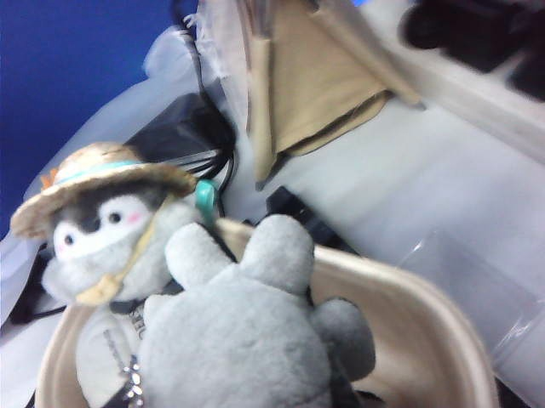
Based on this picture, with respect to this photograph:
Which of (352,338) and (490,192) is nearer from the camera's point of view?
(352,338)

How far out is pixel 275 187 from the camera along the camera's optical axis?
11.38 inches

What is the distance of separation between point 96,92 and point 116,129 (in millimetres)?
96

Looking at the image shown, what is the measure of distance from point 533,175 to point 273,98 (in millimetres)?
155

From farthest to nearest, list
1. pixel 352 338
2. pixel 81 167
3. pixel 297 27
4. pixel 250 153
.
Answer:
pixel 250 153 > pixel 297 27 > pixel 81 167 > pixel 352 338

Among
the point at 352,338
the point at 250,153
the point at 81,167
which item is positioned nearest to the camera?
the point at 352,338

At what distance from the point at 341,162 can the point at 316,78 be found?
0.231 ft

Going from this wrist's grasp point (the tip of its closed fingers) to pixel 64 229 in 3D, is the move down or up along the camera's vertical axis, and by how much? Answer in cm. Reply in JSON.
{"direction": "up", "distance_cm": 2.7}

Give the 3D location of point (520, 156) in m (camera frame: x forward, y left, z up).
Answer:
(0.229, -0.143, 0.027)

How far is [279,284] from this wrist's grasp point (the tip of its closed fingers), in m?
0.019

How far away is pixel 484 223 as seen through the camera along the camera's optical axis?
21.7 cm

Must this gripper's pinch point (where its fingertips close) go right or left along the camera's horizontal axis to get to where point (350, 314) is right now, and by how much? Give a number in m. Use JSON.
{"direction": "right", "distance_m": 0.027}

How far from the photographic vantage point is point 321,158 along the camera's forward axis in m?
0.286

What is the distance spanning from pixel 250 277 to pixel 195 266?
0.021 metres

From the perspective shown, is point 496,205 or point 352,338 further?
point 496,205

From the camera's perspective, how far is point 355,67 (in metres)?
0.231

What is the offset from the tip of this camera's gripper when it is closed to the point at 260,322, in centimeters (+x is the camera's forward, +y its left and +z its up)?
(-1.5, -0.5, 1.2)

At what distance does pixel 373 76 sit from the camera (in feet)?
0.793

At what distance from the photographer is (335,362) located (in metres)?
0.089

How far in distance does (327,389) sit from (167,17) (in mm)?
367

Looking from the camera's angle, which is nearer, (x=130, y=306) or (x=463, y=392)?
(x=463, y=392)

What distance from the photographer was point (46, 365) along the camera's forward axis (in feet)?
0.591

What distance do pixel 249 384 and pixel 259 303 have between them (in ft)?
0.059

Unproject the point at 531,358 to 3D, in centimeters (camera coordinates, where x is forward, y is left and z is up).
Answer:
(17.8, -11.7, -7.2)

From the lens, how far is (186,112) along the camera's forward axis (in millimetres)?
292

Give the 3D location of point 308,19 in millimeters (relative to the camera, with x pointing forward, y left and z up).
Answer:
(194, -16, 92)

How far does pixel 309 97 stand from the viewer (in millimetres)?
237
